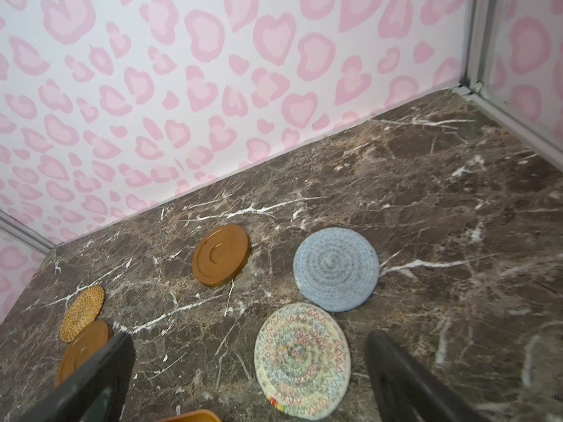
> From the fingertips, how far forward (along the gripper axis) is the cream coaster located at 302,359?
roughly 103 millimetres
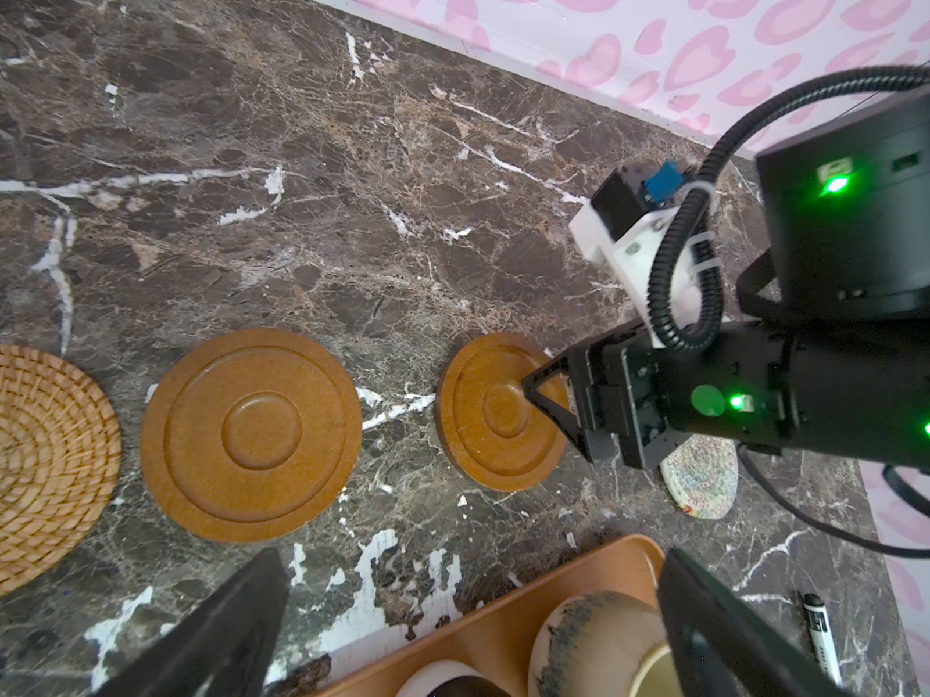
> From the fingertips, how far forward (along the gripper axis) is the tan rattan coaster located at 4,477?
roughly 73 millimetres
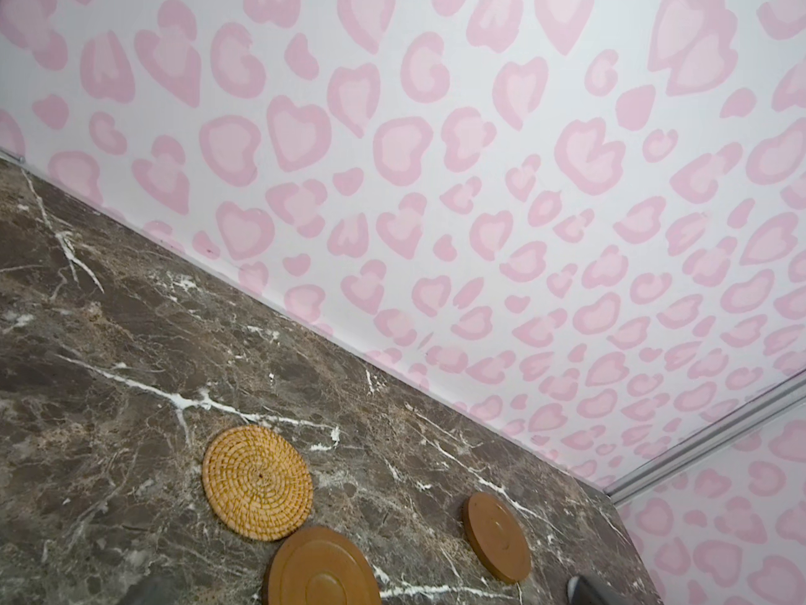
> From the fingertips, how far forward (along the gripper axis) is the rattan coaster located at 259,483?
roughly 228 millimetres
